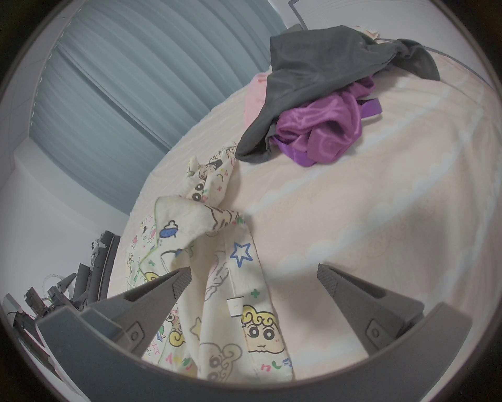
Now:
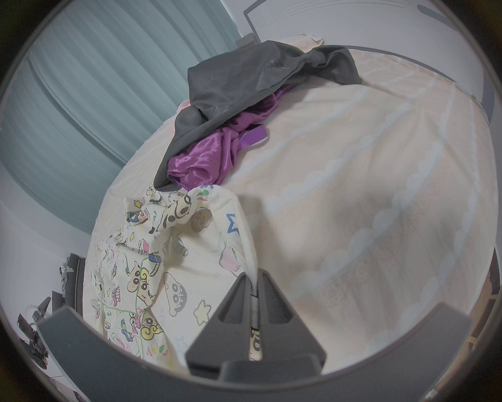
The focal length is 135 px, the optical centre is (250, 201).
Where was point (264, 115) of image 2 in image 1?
[369, 92]
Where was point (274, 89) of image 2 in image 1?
[379, 68]
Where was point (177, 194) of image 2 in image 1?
[270, 165]
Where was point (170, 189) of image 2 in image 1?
[255, 160]
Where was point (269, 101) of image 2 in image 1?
[368, 80]
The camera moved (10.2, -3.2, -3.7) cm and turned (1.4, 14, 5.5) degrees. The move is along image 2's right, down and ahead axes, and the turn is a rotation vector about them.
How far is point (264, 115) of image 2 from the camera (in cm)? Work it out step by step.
Match in image 1: (369, 92)
Lens distortion: too large to triangulate
Estimated depth: about 20.7 cm
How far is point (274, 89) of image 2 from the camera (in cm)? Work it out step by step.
Match in image 1: (379, 68)
Lens distortion: too large to triangulate
Estimated depth: about 16.6 cm
